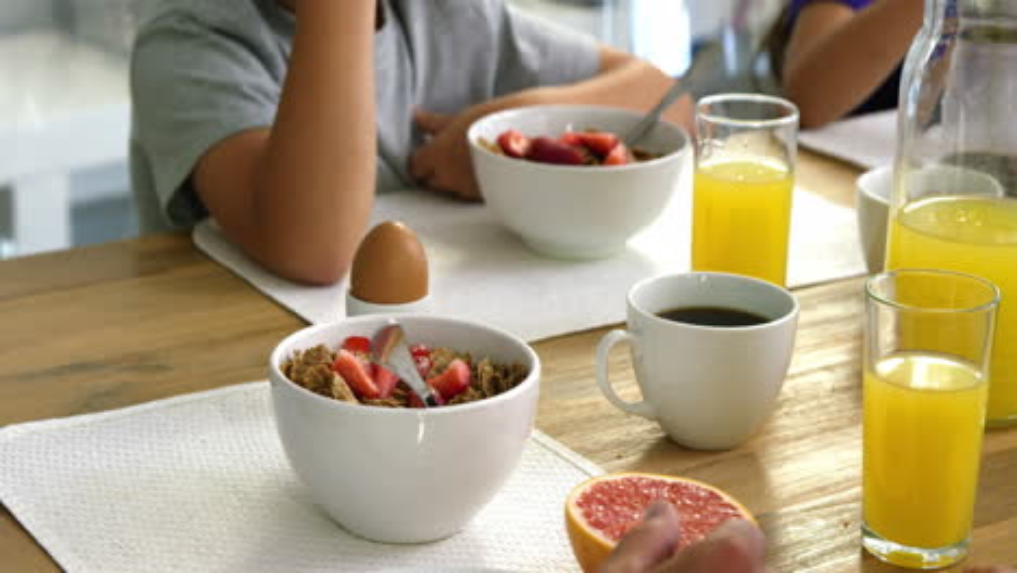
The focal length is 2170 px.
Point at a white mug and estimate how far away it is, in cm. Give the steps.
Position in the image: (705, 357)
Edge pixels: (603, 391), (796, 324)
Span in the image = √((796 − 603)² + (391 − 324)²) = 204 px
Physical span ≈ 11.5 cm
Depth = focal length × physical span / span in the image = 2170 × 11.5 / 204 = 122.3 cm
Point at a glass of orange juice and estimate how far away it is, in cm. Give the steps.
Position in the image: (744, 185)
Edge pixels: (739, 272), (746, 94)
Span in the image = √((746 − 739)² + (272 − 94)²) = 178 px
Physical span ≈ 11.7 cm
Depth = focal length × physical span / span in the image = 2170 × 11.7 / 178 = 142.6 cm
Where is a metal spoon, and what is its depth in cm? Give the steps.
Position in the image: (400, 361)
Edge pixels: (379, 328), (433, 406)
Span in the image = √((433 − 379)² + (406 − 328)²) = 95 px
Physical span ≈ 5.2 cm
Depth = focal length × physical span / span in the image = 2170 × 5.2 / 95 = 118.8 cm
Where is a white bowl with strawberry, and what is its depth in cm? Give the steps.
Position in the image: (405, 441)
Edge pixels: (281, 435), (533, 422)
Span in the image = √((533 − 281)² + (435 − 422)²) = 252 px
Physical span ≈ 12.9 cm
Depth = focal length × physical span / span in the image = 2170 × 12.9 / 252 = 111.1 cm
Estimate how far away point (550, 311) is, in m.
1.430
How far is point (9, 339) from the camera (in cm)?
138.0
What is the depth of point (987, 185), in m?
1.285
